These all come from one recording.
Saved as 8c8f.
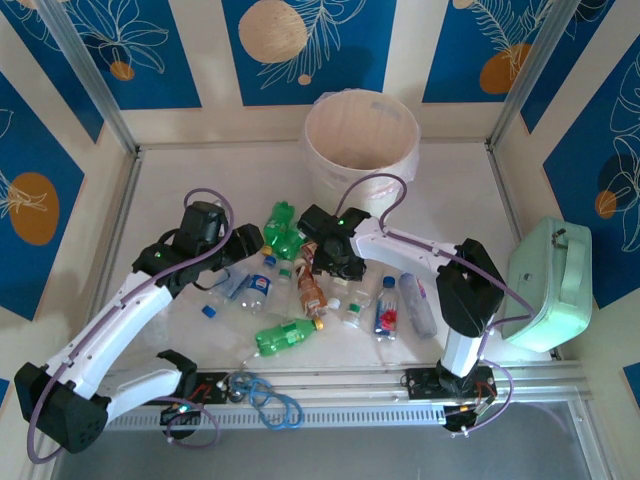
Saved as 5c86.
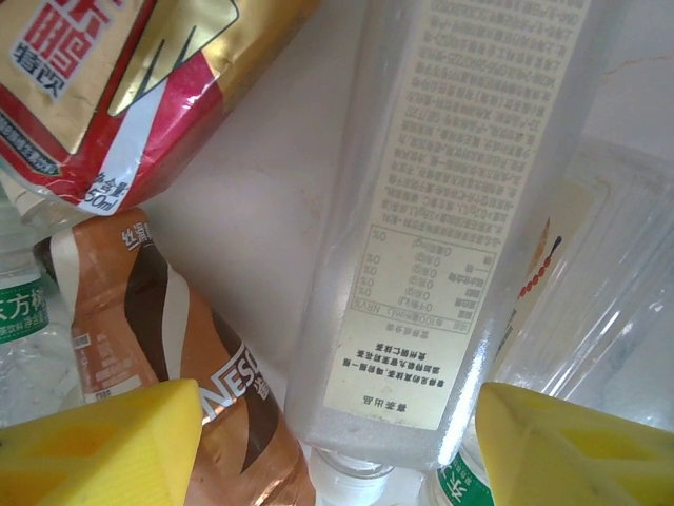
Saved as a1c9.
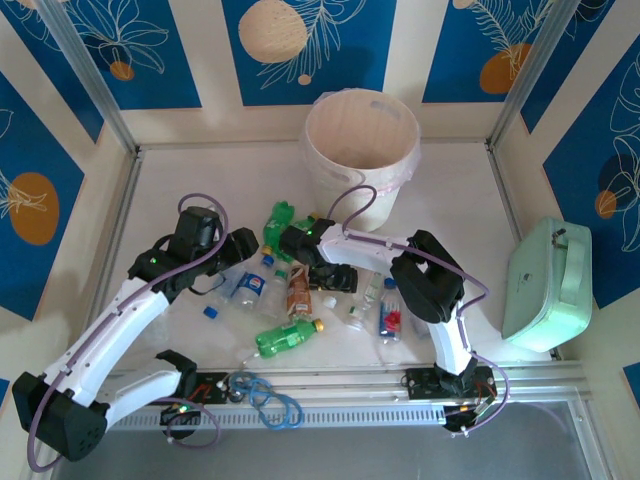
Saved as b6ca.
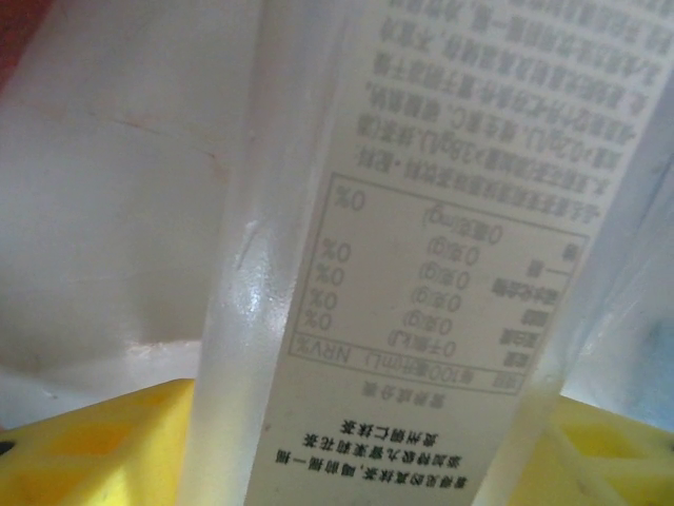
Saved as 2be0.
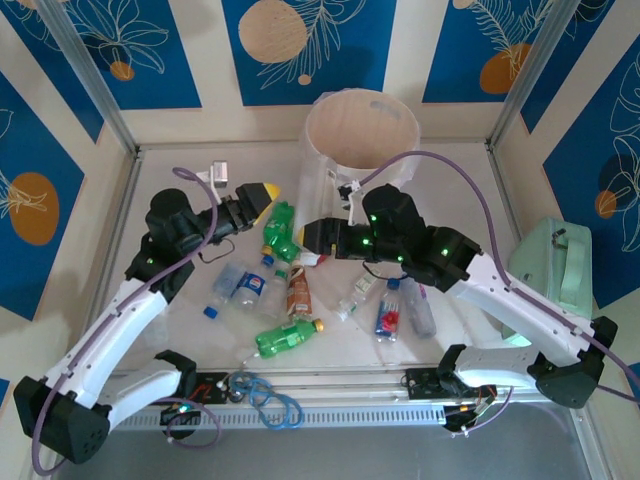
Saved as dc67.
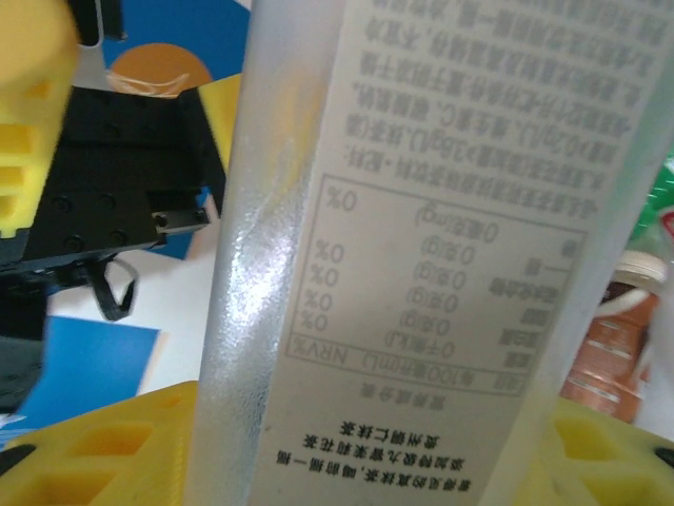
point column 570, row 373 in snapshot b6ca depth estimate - 5 inches
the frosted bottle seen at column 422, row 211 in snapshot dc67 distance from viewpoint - 2 inches
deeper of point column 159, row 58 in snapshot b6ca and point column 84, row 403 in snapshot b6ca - point column 84, row 403 in snapshot b6ca
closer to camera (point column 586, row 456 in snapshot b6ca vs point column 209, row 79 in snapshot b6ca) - point column 586, row 456 in snapshot b6ca
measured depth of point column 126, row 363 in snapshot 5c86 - 5 inches
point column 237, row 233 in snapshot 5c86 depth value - 6 inches
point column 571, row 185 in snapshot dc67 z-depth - 2 inches
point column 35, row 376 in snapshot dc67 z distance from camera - 9 inches
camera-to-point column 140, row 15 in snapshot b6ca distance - 3 inches
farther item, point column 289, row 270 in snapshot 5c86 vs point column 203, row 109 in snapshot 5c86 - point column 289, row 270 in snapshot 5c86
